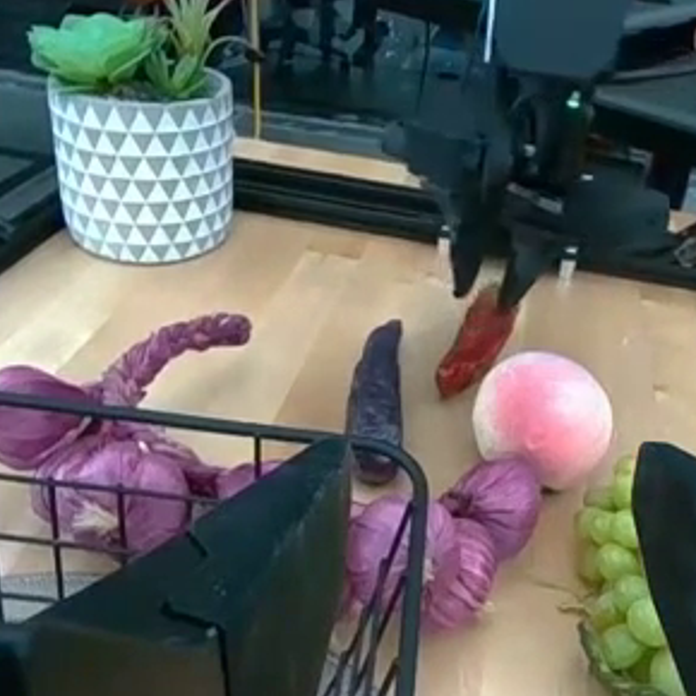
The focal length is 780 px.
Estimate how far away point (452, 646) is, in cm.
35.5
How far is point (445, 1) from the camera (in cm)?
113.0
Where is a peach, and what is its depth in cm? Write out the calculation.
Position in the image: (541, 414)
Edge pixels: (482, 386), (607, 446)
Size in pixels = sqrt((607 - 482)**2 + (446 - 386)**2) = 139 px
True size ~ 7.5 cm
Depth = focal length * true size / size in pixels = 780 * 7.5 / 139 = 42.1 cm
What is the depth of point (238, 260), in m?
0.65
